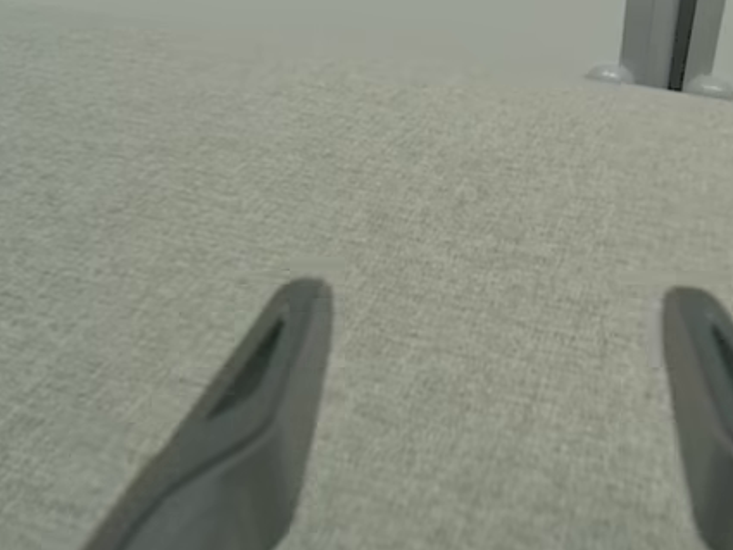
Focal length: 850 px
Q: Let me know the depth of the point at (x=502, y=292).
A: 18.3 cm
Q: 10 cm — is the point at (x=2, y=342) closer than that to the camera?
A: no
Q: Depth estimate for the point at (x=659, y=80), please.
A: 56.2 cm
Q: Checking: how far is the point at (x=385, y=259) from the point at (x=402, y=121)?
A: 7.8 cm
